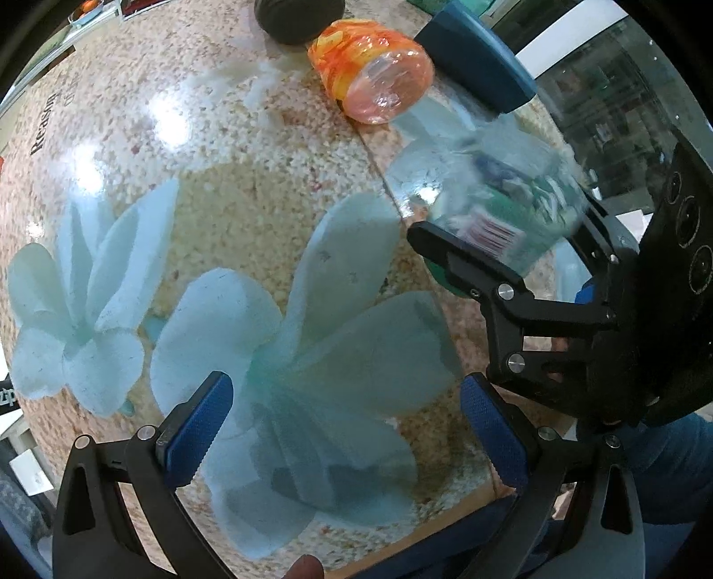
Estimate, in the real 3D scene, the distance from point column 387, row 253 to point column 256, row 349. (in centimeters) Close to 8.9cm.
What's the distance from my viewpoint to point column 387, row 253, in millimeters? It's about 153mm away.
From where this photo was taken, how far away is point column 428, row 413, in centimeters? 15.5cm or so.
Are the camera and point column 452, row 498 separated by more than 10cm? yep
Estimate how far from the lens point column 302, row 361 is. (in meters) Somewhere near 0.136m.
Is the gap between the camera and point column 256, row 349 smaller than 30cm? yep
